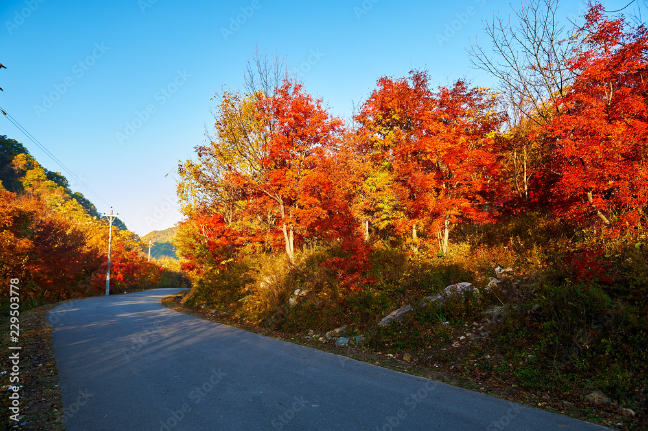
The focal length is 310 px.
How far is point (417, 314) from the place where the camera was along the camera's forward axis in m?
7.79

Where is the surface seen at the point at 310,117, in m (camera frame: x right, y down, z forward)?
(-0.60, -4.39, 13.70)

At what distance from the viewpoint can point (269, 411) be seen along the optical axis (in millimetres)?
4152

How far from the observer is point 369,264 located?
1054cm

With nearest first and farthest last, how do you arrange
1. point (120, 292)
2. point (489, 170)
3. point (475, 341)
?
point (475, 341) → point (489, 170) → point (120, 292)

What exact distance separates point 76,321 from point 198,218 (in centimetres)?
897

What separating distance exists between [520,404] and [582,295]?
8.61 feet

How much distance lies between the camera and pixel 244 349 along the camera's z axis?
7.66m

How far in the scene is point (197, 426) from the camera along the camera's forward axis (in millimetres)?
3783

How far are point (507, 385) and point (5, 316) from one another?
60.8 feet

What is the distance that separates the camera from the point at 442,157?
11.1 meters

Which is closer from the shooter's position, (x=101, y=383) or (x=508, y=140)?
(x=101, y=383)

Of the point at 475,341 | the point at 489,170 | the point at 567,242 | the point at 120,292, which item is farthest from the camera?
the point at 120,292

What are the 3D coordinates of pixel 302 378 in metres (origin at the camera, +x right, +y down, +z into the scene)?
(-0.38, 2.96, 5.54)

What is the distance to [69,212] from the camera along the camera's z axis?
1751 inches

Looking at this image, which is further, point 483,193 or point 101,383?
point 483,193

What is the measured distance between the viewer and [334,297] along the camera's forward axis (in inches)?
398

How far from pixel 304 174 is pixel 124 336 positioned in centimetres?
859

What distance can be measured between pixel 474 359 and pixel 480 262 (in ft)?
12.7

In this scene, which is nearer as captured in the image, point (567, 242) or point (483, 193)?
point (567, 242)

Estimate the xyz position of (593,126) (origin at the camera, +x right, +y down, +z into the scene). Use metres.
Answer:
(6.28, -2.08, 7.11)

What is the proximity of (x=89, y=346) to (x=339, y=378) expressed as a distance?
6507 mm

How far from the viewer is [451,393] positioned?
4.88 m
